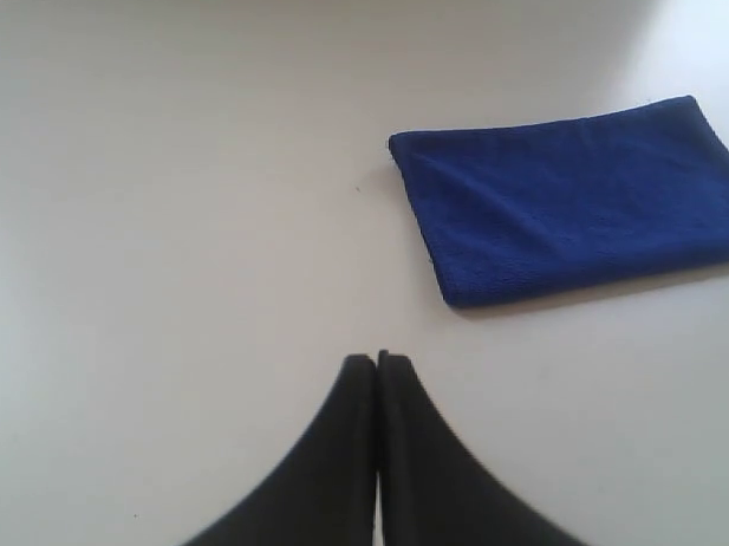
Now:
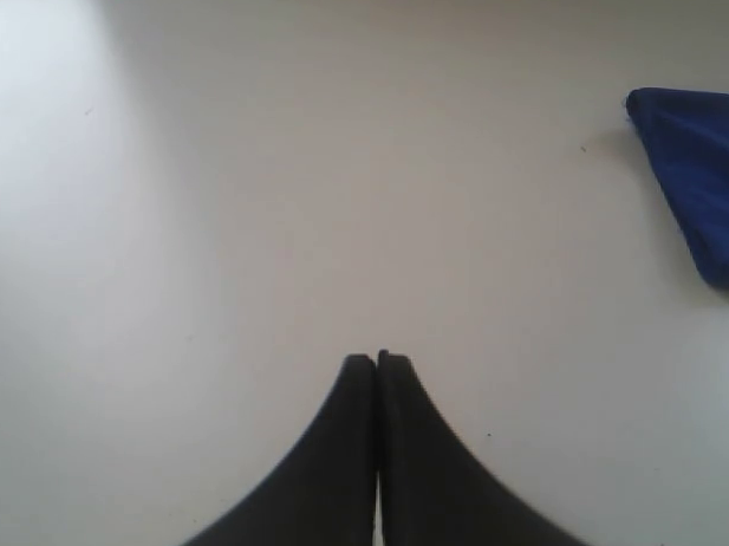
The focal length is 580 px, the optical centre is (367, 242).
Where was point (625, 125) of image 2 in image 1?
[390, 163]
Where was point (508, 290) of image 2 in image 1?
[302, 338]
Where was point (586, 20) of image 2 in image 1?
[360, 46]
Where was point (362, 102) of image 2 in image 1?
[160, 157]
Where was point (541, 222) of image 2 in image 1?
[327, 268]
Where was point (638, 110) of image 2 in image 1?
[396, 152]
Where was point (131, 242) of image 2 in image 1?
out of view
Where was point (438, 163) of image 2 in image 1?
[238, 219]
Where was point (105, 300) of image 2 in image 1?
out of view
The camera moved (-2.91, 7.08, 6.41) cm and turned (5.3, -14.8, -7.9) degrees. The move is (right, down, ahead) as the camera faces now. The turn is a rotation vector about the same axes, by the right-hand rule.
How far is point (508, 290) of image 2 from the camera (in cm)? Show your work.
Same point in image 1: (302, 338)
Lens distortion: small
Without the rotation = (302, 338) rotated by (-5.3, 14.8, 7.9) degrees = (436, 395)
Parallax in y = 395 - 290 = 105 px
Pixels from centre = 395 - 242 = 153 px
Depth = (focal length * move down - pixels from centre * move ahead) / parallax = (580 * 7.08 - 153 * 6.41) / 105 = (4106.4 - 980.73) / 105 = 3125.67 / 105 = 29.8 cm
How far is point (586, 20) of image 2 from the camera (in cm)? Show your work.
Same point in image 1: (360, 46)
Lens distortion: small
Without the rotation = (360, 46) rotated by (-5.3, 14.8, 7.9) degrees = (535, 110)
Parallax in y = 110 - 20 = 90 px
Pixels from centre = 110 - 242 = -132 px
Depth = (focal length * move down - pixels from centre * move ahead) / parallax = (580 * 7.08 - (-132) * 6.41) / 90 = (4106.4 - (-846.12)) / 90 = 4952.52 / 90 = 55.0 cm
